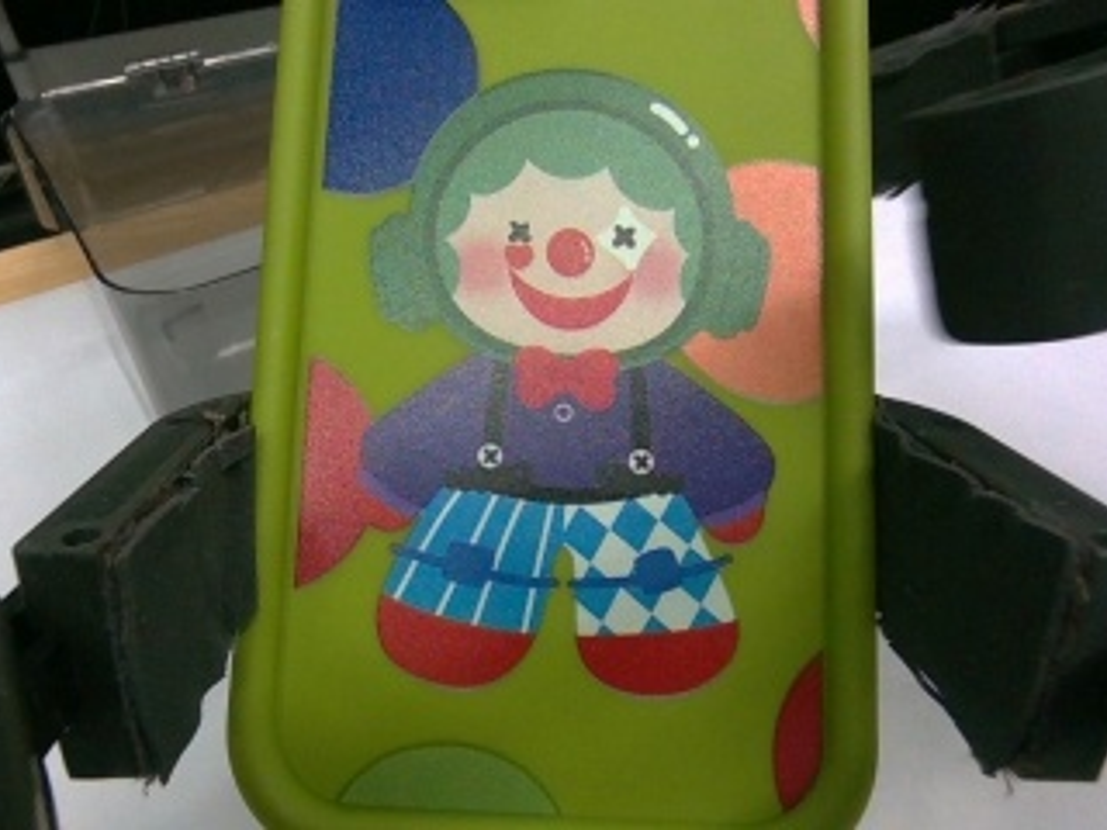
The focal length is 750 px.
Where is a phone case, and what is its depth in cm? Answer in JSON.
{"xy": [555, 648], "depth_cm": 8.6}
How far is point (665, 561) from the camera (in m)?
0.09
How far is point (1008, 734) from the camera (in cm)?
6.3
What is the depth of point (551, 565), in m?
0.09
